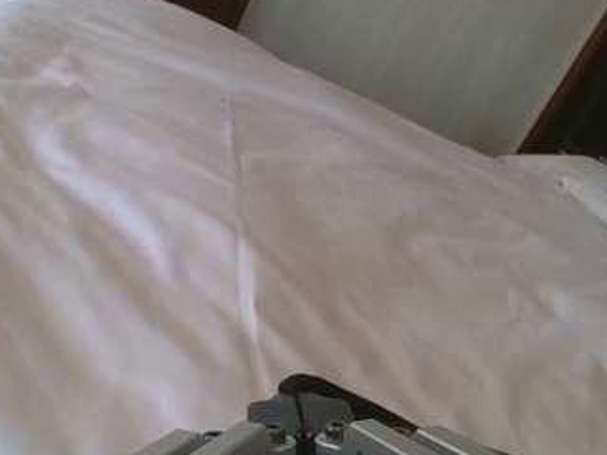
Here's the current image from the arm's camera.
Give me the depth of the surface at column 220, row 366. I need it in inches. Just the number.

17

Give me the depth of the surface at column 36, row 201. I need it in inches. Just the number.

21

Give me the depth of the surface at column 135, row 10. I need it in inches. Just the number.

44

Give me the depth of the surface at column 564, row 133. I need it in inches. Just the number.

139

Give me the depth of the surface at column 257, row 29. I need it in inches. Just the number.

128

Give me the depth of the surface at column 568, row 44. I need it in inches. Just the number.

139

